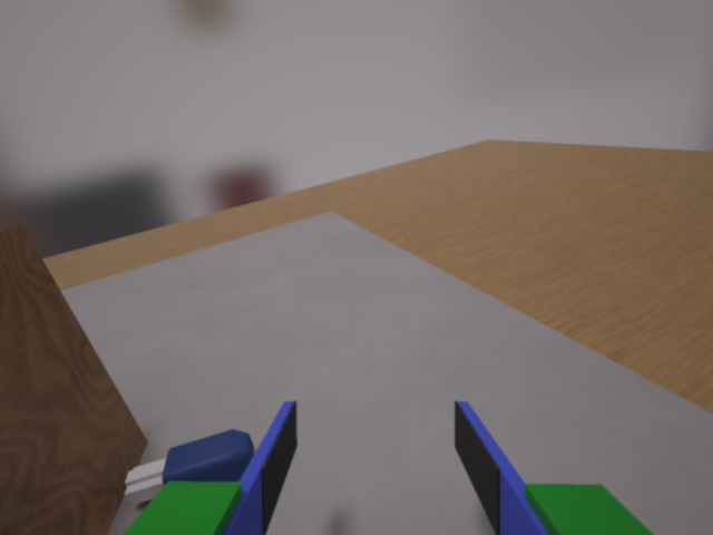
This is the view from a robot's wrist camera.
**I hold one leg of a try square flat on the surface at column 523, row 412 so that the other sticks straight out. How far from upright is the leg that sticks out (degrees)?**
0 deg

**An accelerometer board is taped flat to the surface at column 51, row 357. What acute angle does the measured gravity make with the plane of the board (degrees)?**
0 deg

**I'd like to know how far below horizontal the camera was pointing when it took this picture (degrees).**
25 deg

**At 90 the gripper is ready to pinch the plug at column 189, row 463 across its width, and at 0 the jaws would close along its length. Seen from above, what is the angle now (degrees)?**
15 deg

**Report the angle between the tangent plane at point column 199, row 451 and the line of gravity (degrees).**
90 deg

